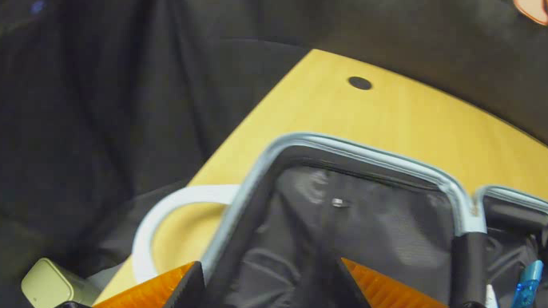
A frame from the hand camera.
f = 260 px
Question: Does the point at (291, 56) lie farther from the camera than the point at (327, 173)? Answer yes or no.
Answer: Yes.

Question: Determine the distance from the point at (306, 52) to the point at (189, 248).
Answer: Approx. 565 millimeters.

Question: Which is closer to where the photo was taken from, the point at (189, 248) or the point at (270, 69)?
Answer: The point at (189, 248).

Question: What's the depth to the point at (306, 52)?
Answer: Approx. 594 millimeters.

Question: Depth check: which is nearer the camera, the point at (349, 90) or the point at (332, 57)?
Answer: The point at (349, 90).

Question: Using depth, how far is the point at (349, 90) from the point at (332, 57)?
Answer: Approx. 170 millimeters.

